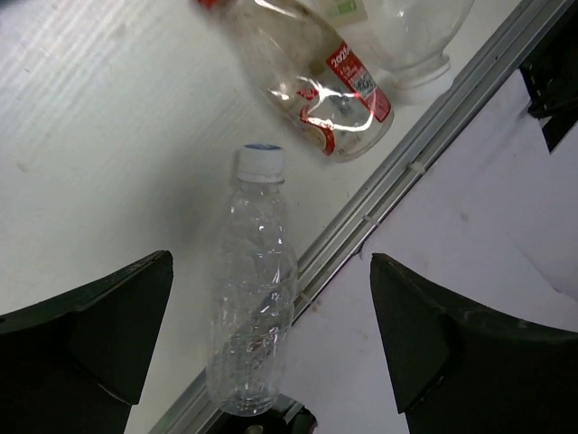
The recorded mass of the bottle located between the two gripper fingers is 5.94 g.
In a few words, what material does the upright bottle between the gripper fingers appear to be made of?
Clear, transparent plastic

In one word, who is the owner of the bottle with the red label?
Unknown

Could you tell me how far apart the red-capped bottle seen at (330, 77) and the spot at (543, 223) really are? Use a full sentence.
The actual distance between the red-capped bottle seen at (330, 77) and the spot at (543, 223) is close to 36 centimeters.

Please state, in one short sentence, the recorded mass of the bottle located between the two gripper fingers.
The recorded mass of the bottle is 5.94 g.

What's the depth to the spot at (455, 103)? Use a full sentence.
The estimated depth of the spot at (455, 103) from the camera is 32 centimeters.

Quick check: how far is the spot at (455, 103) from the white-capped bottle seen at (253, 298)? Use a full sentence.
As the crow flies, the spot at (455, 103) to the white-capped bottle seen at (253, 298) is 25 centimeters.

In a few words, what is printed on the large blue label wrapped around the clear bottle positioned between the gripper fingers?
That bottle has no label.

